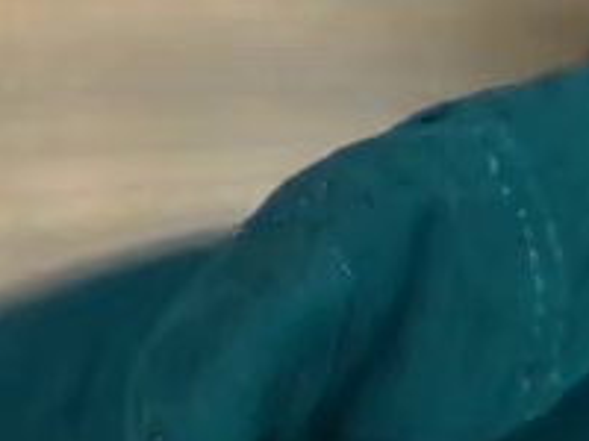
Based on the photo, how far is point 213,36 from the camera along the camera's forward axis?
68.9cm

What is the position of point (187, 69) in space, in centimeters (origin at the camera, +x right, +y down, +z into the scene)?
(-7.6, -10.7, 66.4)

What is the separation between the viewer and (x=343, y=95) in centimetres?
70.8

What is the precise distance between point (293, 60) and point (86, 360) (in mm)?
300

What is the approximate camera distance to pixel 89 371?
502mm

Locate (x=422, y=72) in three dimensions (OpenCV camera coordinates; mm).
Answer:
(99, -118, 755)

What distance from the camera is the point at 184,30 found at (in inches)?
26.77

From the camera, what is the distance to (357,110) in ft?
2.321

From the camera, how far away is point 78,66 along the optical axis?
628 millimetres

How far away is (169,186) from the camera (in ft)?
1.998

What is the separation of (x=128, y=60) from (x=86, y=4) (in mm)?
50

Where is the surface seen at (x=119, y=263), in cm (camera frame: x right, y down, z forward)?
(-10.5, 2.5, 56.8)

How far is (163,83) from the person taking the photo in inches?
25.56

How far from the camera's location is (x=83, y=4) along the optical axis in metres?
0.648
